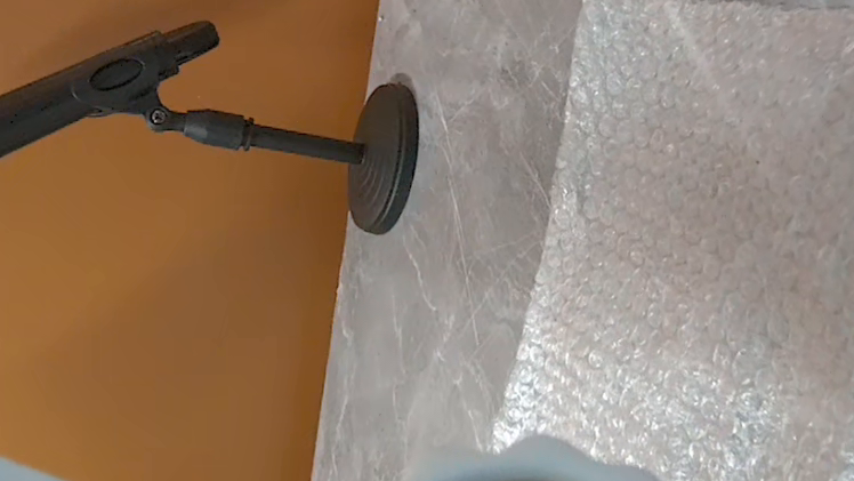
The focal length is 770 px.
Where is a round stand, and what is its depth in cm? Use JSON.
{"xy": [386, 133], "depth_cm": 60.4}
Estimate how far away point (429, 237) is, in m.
0.545
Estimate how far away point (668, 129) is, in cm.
34.2
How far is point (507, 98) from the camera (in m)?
0.475
